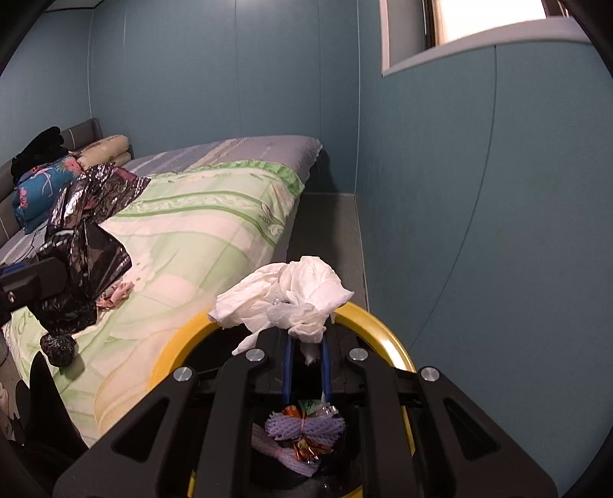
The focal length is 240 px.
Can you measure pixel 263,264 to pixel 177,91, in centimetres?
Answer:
Roughly 185 cm.
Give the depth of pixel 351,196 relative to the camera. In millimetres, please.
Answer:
Roughly 1769 mm.
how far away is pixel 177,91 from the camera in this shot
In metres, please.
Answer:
Roughly 1.38 m.
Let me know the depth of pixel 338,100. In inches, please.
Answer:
Roughly 54 in.
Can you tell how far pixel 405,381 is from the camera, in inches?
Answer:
Roughly 3 in.
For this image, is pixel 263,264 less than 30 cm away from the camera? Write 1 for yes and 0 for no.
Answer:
0
